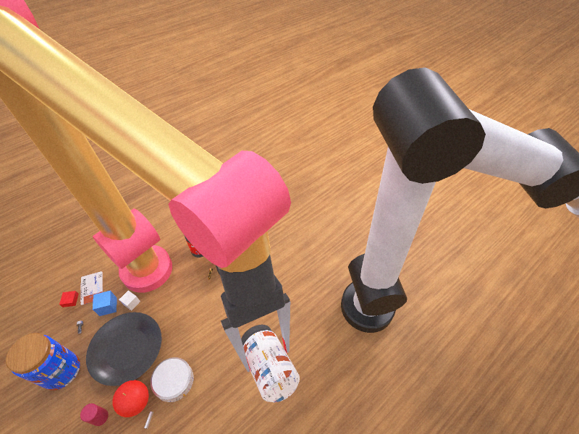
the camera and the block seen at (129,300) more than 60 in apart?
nope
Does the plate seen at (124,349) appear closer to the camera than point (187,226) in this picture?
nope
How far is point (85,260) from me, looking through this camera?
38.4 in
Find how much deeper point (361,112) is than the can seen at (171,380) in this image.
25.7 in
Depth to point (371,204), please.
43.2 in
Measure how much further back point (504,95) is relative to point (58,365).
29.4 in
